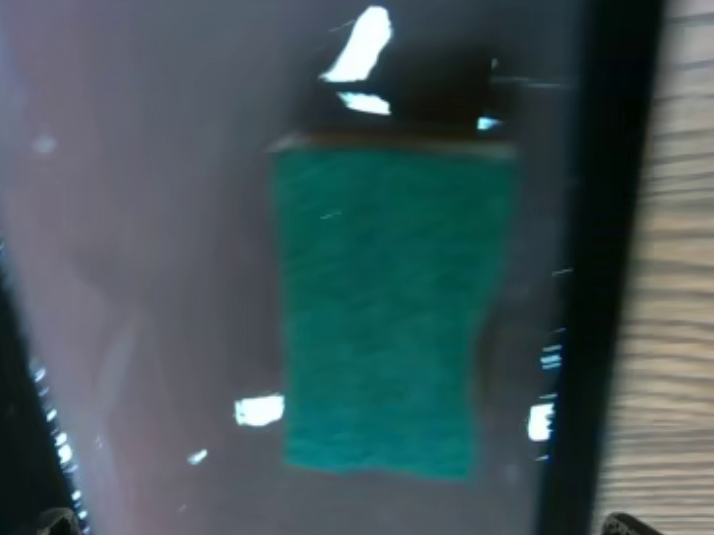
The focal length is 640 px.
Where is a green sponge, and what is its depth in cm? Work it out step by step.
Pixel: (391, 211)
Edges: (283, 311), (486, 311)
Apparent size = 486 − 283 = 203 px
Physical size ≈ 6.1 cm
Distance = focal length × physical size / apparent size = 640 × 6.1 / 203 = 19.2 cm
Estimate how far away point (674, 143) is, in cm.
16.1
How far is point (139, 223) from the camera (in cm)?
19.0
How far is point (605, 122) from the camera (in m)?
0.159
